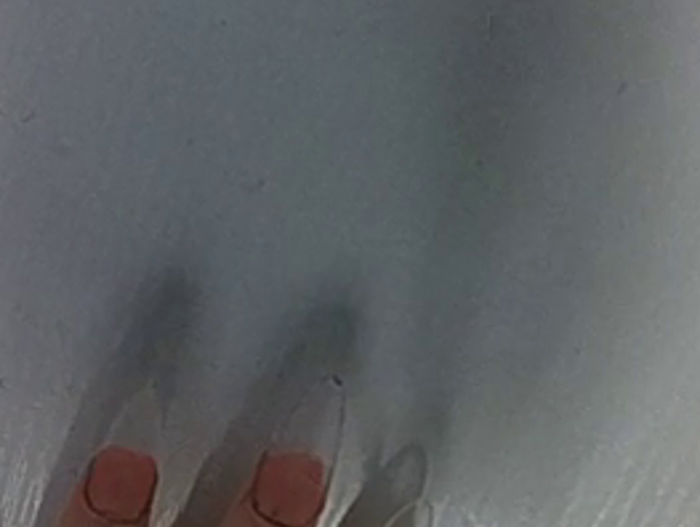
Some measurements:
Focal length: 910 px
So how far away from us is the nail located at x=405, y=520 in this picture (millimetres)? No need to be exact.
146 millimeters.
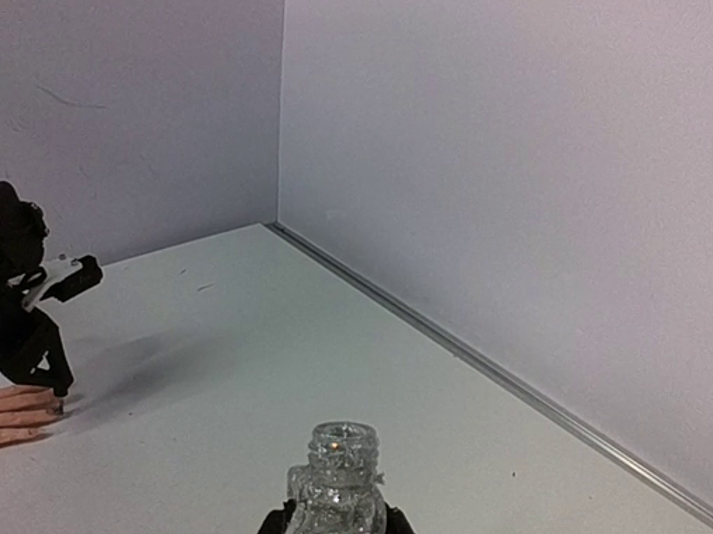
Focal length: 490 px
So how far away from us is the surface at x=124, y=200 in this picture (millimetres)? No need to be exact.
717 millimeters.
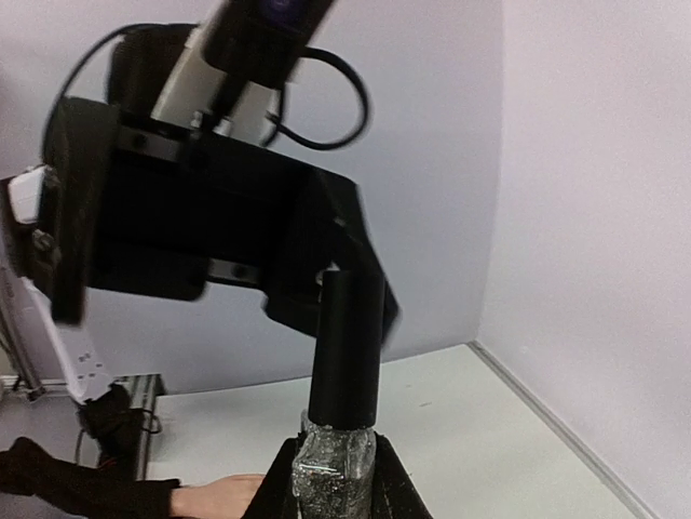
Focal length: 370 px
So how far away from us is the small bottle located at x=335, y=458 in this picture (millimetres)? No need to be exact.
71 millimeters.
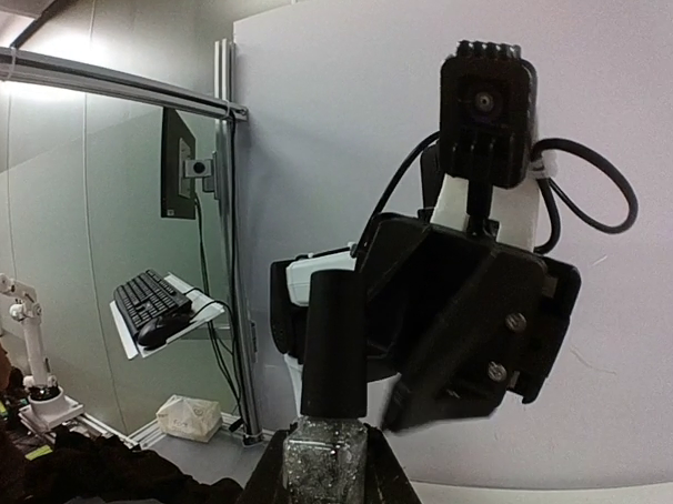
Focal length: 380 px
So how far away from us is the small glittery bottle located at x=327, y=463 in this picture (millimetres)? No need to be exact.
72 millimeters.
